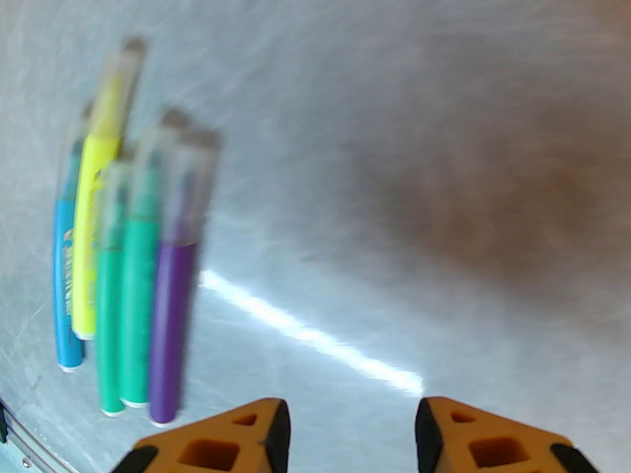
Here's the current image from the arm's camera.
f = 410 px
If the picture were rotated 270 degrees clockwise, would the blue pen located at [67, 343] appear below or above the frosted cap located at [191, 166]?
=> below
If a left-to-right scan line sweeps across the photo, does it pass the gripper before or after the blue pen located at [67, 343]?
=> after
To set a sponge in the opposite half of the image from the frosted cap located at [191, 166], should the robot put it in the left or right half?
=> right
